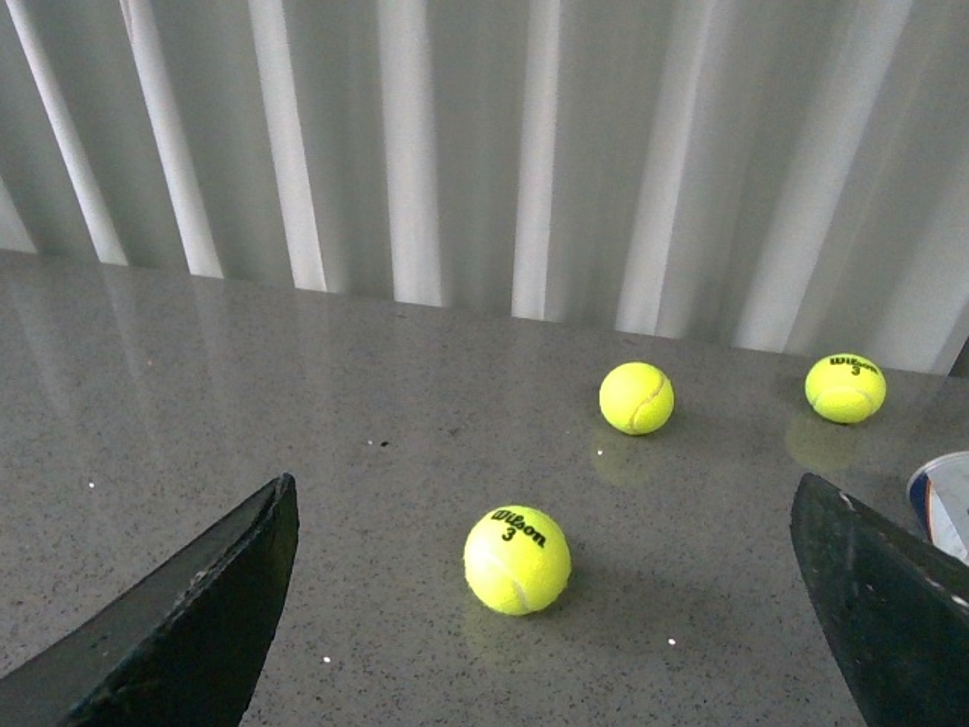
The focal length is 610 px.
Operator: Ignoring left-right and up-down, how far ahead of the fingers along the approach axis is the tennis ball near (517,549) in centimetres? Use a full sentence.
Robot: In the gripper's forward direction, the gap from the tips to the tennis ball near (517,549) measures 18.3 cm.
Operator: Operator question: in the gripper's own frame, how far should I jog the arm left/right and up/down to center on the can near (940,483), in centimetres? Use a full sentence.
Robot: The sideways and vertical offset from the gripper's axis to the can near (940,483) is 29.6 cm right and 19.4 cm down.
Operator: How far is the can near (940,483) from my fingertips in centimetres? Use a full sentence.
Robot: Measured from the fingertips, the can near (940,483) is 42.3 cm away.
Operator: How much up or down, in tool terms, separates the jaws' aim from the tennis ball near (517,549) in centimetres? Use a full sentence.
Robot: In end-effector coordinates, the vertical delta from the gripper's pointing axis to the tennis ball near (517,549) is 20.2 cm down.
